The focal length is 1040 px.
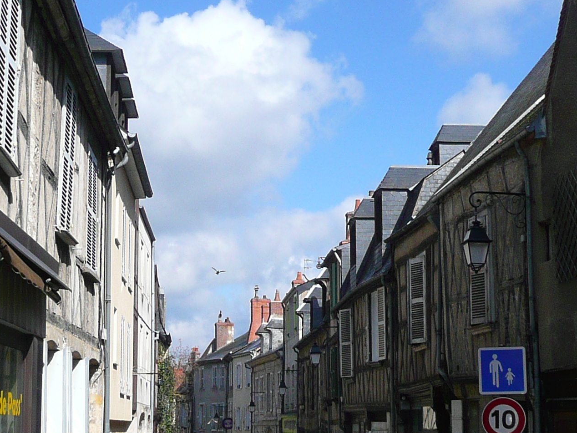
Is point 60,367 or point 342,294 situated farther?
point 342,294

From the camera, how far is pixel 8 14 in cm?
898

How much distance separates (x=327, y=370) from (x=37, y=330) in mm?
25423

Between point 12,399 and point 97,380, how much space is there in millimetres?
6592

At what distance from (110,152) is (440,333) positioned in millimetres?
7176

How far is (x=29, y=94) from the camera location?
996cm

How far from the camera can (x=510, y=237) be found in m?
15.9

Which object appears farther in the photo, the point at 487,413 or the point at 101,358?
the point at 101,358

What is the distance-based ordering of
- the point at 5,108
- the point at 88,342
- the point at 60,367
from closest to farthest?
the point at 5,108
the point at 60,367
the point at 88,342

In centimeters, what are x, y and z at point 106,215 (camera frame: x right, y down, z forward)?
(-292, -1, 1661)

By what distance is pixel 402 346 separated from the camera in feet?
75.2

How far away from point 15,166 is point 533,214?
8.50 metres

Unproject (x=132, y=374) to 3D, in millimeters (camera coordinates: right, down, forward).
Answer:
(-3734, 3771, 24722)

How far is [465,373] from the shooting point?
1803 cm

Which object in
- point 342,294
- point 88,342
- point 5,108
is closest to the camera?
point 5,108

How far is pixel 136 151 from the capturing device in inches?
887

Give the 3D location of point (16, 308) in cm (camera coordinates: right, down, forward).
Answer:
(-245, 83, 929)

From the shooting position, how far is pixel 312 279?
132 ft

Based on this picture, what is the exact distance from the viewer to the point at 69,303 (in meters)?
12.8

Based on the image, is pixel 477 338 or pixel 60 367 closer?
pixel 60 367

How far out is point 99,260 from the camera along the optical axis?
16.1 metres

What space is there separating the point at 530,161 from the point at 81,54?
6764 millimetres

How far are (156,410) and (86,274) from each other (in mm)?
25099
